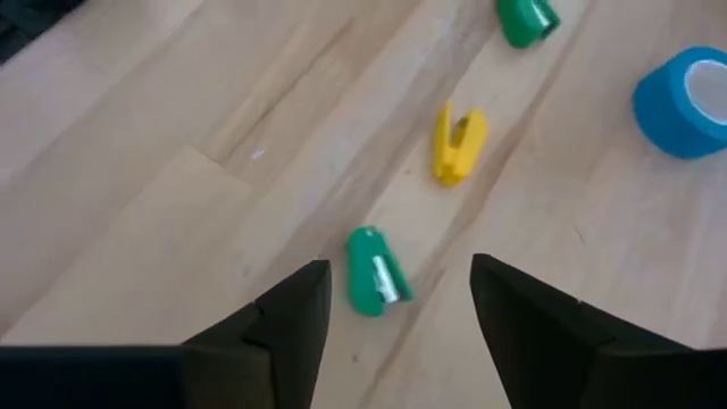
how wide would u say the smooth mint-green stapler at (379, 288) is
23 millimeters
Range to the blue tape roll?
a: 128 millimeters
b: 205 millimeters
b
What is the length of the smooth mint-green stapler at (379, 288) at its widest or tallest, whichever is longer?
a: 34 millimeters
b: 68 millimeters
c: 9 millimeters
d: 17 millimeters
a
